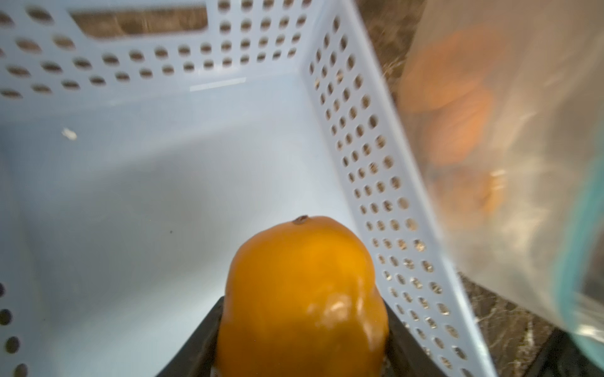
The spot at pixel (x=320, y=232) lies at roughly 6.7cm from the camera.
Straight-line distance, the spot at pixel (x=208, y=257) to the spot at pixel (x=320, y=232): 13.1cm.
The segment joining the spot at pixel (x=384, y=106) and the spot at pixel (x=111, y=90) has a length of 19.2cm.
